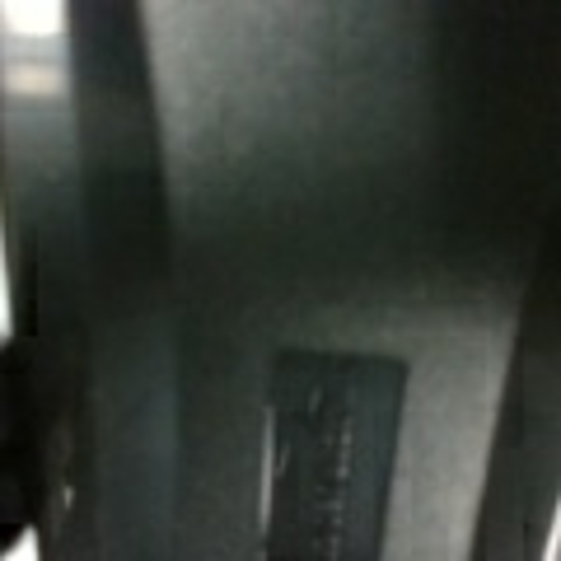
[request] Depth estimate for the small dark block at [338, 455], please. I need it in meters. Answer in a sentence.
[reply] Measured from the camera, the small dark block at [338, 455] is 0.056 meters away.
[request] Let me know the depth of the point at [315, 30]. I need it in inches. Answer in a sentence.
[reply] Along the camera's viewing axis, the point at [315, 30] is 1.6 inches out.
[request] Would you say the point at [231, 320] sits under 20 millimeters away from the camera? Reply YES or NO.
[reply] NO
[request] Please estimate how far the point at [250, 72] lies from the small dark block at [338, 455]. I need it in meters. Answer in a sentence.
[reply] The direct distance between the point at [250, 72] and the small dark block at [338, 455] works out to 0.030 meters.
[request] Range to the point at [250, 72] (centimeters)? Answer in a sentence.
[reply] In camera coordinates, the point at [250, 72] has a depth of 4.1 centimeters.
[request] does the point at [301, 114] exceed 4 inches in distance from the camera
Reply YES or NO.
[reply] NO
